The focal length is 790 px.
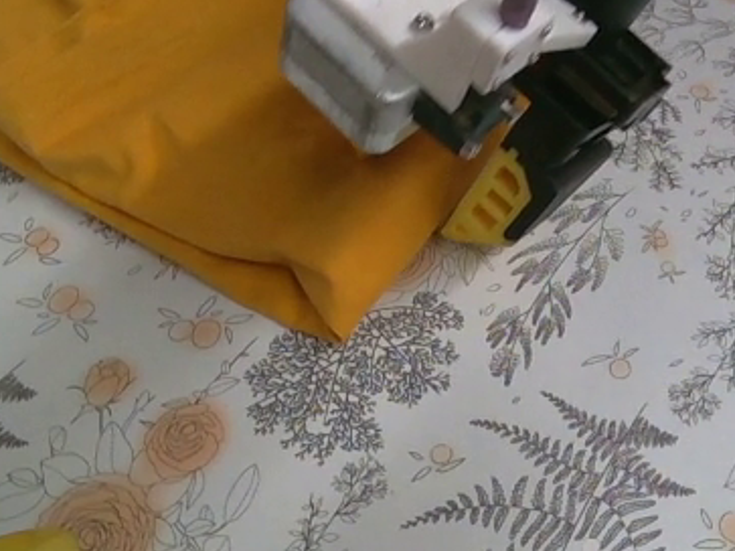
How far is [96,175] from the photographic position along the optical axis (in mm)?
347

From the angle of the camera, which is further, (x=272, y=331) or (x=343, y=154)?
(x=343, y=154)

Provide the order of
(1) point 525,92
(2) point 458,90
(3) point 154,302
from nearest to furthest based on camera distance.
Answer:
1. (2) point 458,90
2. (1) point 525,92
3. (3) point 154,302

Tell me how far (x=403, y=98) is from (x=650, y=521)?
6.28 inches

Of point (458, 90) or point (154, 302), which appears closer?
point (458, 90)

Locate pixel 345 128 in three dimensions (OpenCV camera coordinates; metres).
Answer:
(-0.005, -0.039, 0.211)

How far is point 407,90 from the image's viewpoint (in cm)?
19.2

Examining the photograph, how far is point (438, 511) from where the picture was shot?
25.9cm

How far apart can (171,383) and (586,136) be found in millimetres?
172

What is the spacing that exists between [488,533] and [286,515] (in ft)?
0.219

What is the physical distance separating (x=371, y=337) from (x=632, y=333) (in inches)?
3.90

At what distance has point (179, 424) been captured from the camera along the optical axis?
288mm

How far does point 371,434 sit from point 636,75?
0.149 m

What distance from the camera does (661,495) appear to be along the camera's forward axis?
0.832ft

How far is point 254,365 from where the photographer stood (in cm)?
29.9

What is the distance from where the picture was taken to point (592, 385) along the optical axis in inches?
11.00

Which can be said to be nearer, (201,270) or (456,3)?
(456,3)

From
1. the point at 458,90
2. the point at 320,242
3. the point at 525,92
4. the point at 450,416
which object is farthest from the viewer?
the point at 320,242

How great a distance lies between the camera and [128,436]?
0.288 m

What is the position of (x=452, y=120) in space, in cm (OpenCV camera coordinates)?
(2.2, -3.9, 19.9)

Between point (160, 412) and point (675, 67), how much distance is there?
282mm

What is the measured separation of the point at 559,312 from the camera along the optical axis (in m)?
0.299

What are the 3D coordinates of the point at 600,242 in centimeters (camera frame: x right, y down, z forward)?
(9.6, -1.4, 31.6)
